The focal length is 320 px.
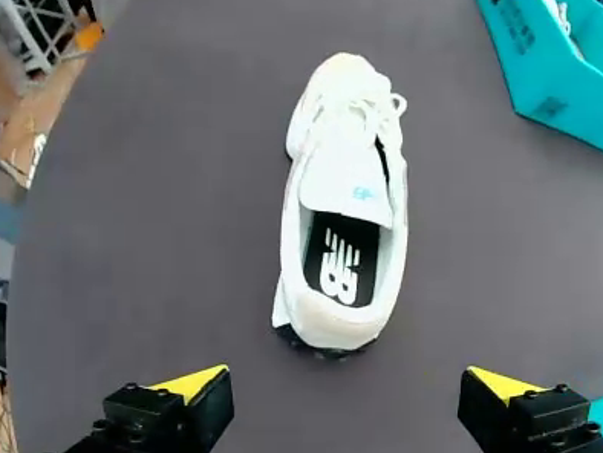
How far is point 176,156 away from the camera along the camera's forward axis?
0.322 meters

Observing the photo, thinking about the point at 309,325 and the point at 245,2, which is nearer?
the point at 309,325

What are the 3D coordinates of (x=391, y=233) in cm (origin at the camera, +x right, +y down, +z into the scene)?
(6.4, 0.5, 22.7)

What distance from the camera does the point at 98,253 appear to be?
0.289 meters

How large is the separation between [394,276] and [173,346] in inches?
8.07

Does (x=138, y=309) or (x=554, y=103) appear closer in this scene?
(x=138, y=309)

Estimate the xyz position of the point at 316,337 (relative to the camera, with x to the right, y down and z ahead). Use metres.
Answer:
(0.009, 0.074, 0.206)

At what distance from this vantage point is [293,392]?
0.258 metres

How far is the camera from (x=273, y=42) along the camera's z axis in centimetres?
37.7

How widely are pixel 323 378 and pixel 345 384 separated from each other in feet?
0.067

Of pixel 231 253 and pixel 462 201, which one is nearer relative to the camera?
pixel 231 253

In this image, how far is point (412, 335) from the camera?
10.86 inches

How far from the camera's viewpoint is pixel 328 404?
0.839ft

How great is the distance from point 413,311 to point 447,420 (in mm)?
119

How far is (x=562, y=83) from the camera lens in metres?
0.280

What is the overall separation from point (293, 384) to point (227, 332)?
2.94 inches

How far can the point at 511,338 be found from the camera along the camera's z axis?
0.275 m

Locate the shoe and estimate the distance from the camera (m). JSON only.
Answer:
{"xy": [342, 208], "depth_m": 0.206}
